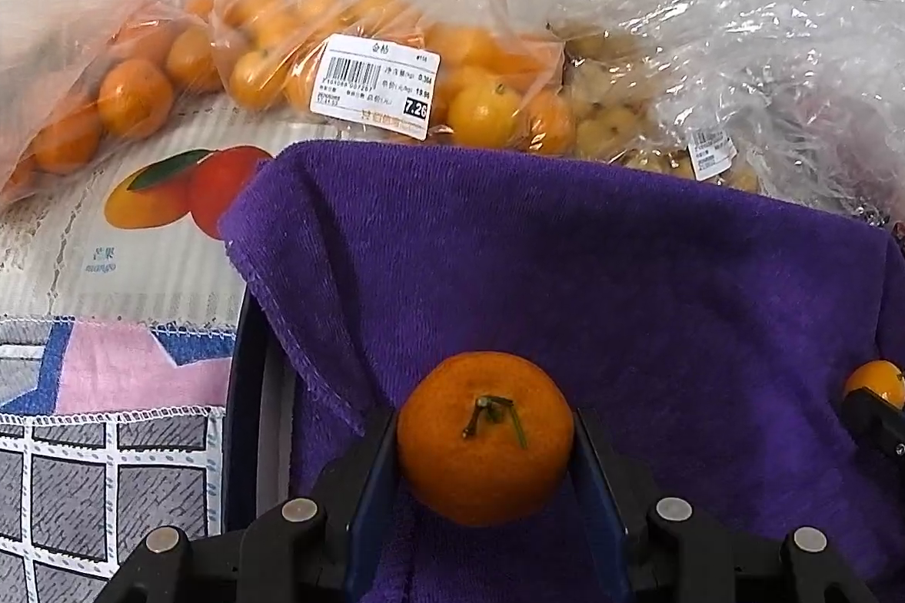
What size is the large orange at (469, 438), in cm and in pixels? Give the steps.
Actual size ≈ 3.8 cm
Edges: (397, 438), (572, 438)
Apparent size = 572 − 397 = 175 px
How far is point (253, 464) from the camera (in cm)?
10.8
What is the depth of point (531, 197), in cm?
16.3
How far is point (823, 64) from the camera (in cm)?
15.7
